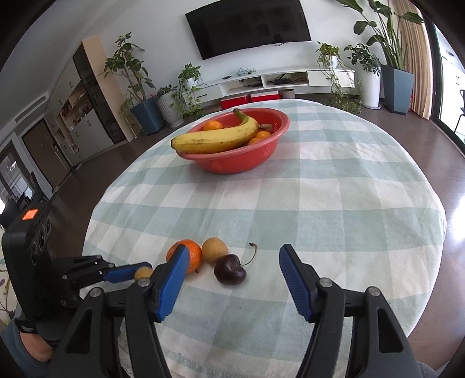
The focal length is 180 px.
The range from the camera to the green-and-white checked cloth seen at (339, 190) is 7.7 in.
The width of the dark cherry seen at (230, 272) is 1.0 in.
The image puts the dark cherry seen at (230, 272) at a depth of 5.9 in.
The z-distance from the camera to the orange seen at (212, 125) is 12.5 in.
